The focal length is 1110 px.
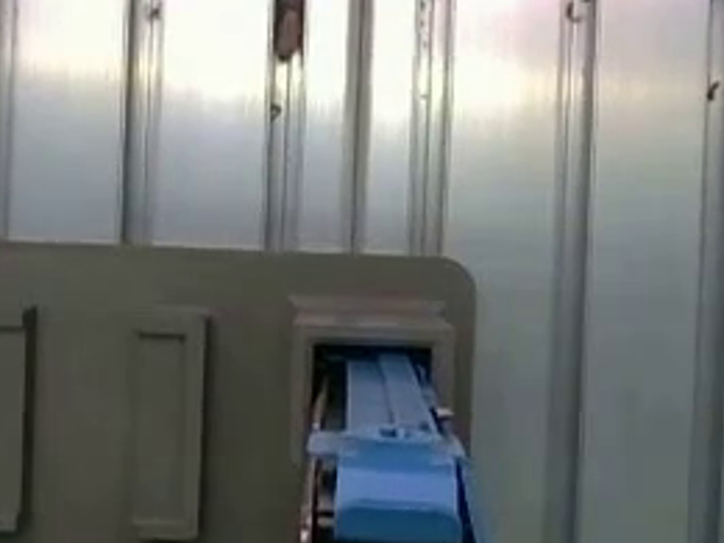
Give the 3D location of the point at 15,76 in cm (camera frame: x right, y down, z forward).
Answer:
(-9.7, -5.4, 30.2)

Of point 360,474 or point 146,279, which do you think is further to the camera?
point 146,279

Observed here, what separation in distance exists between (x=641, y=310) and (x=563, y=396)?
32 mm

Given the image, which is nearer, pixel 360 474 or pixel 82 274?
pixel 360 474

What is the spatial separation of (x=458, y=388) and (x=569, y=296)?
0.133 ft

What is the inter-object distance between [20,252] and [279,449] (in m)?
0.088

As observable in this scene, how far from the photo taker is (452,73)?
0.305 metres

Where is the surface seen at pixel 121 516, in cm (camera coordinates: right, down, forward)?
(-6.5, 6.6, 30.0)

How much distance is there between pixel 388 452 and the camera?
15.5cm

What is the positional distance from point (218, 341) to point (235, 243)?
28mm

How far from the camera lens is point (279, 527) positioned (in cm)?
30.1

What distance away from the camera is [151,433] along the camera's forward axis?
0.293 metres

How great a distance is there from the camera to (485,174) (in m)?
0.307

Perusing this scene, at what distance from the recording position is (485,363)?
30.9 centimetres

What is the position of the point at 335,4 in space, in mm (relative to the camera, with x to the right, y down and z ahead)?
(-7, -74, 303)

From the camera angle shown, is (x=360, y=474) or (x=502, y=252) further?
(x=502, y=252)

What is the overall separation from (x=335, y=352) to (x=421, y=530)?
128mm

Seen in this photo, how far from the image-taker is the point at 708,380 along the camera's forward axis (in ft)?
1.027

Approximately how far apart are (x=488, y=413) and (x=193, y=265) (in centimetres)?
9.1

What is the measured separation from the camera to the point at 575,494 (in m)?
0.313

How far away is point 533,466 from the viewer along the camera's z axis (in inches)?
12.22
